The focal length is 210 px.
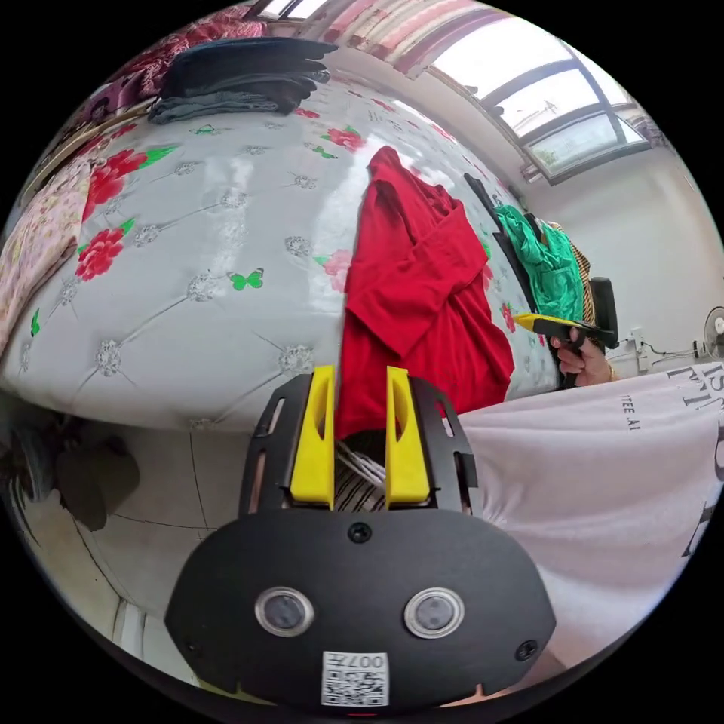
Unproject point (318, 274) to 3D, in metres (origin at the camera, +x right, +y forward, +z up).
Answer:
(-0.046, 0.199, 0.094)

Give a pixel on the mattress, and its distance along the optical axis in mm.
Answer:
(188, 249), 136 mm

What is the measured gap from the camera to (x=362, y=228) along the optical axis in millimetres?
231

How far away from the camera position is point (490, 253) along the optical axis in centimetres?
43.1

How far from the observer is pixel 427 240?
10.93 inches

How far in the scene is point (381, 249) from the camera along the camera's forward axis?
23.8 centimetres

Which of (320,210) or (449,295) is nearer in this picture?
(320,210)

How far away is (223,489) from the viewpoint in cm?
64.4

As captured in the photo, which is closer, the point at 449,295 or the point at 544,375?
the point at 449,295

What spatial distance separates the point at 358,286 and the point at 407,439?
0.174m

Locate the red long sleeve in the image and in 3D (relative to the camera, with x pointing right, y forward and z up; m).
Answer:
(422, 302), at (0.068, 0.233, 0.076)

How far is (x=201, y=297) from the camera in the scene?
0.456ft

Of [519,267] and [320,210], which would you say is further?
[519,267]

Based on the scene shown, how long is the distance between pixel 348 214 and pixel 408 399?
0.256 metres

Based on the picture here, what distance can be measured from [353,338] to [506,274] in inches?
20.29

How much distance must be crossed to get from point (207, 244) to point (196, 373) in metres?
0.122

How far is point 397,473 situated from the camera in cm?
6.7

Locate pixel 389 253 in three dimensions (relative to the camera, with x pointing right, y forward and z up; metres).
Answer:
(0.032, 0.242, 0.143)

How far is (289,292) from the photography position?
0.180 meters
